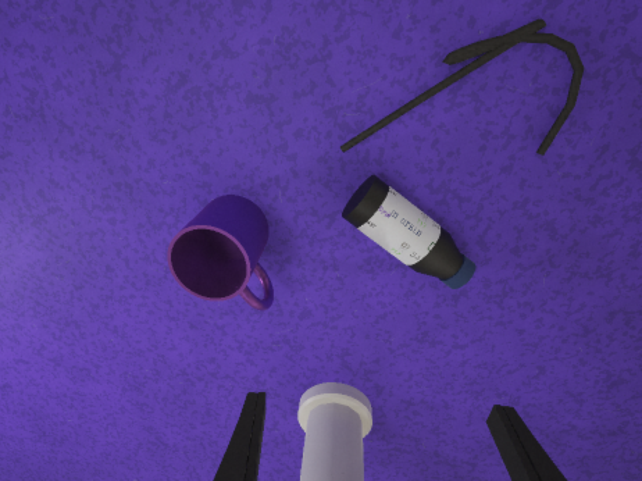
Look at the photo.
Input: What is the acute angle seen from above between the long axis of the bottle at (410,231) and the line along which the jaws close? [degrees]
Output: 34°
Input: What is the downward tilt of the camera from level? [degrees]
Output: 66°
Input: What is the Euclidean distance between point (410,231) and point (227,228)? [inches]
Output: 5.8 inches
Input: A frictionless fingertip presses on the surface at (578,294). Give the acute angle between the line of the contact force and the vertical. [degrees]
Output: 0°
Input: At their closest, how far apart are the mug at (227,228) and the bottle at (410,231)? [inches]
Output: 2.9 inches
